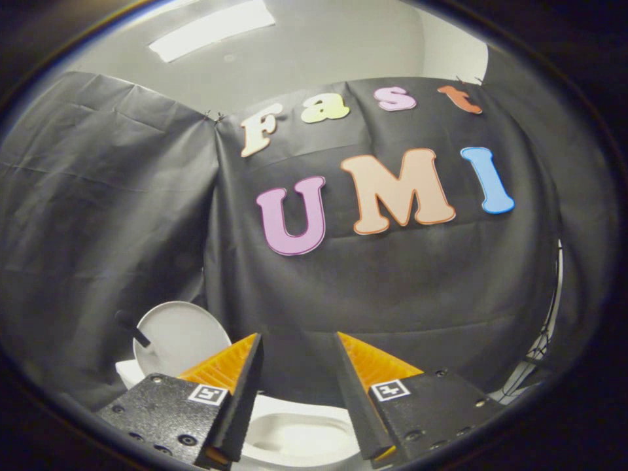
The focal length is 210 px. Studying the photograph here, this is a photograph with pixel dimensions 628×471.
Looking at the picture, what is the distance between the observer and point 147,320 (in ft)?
1.14

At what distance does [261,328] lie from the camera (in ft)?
2.21

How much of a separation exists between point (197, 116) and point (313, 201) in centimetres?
109.4

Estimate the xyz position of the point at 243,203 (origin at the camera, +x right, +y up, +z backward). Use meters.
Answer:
(-0.299, 0.159, -0.851)

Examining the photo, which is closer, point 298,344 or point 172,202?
point 298,344

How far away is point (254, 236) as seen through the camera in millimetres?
786

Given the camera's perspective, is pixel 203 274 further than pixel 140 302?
Yes

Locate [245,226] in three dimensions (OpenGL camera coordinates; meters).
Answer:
(-0.272, 0.041, -0.812)

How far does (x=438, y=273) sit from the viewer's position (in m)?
0.53

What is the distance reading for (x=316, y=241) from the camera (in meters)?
0.69

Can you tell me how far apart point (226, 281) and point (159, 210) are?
43.7 cm

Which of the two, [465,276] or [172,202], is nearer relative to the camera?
[465,276]

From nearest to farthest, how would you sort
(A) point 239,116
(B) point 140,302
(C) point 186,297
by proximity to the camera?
(B) point 140,302 < (C) point 186,297 < (A) point 239,116

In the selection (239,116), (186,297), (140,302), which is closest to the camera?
(140,302)

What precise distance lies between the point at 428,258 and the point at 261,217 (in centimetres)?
61.0

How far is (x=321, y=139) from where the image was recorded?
79.4cm

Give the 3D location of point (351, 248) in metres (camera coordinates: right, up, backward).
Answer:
(0.117, -0.045, -0.646)

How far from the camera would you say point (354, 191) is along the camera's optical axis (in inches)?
27.14

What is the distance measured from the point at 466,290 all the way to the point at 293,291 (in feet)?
1.83

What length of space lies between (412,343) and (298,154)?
89.2 cm

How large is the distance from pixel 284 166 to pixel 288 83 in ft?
2.71

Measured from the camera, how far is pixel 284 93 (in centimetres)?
100.9

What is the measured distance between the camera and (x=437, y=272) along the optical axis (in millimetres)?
535
